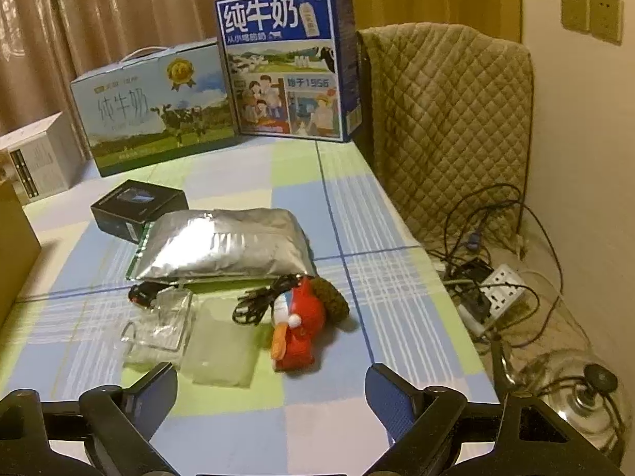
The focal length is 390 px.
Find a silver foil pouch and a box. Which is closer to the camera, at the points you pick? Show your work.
Silver foil pouch: at (192, 244), depth ≈ 39.7 cm
Box: at (290, 53), depth ≈ 57.4 cm
Compare the depths: 39.7 < 57.4
Answer: silver foil pouch
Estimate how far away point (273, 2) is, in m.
0.519
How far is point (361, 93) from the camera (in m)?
0.682
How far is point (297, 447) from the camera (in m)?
0.264
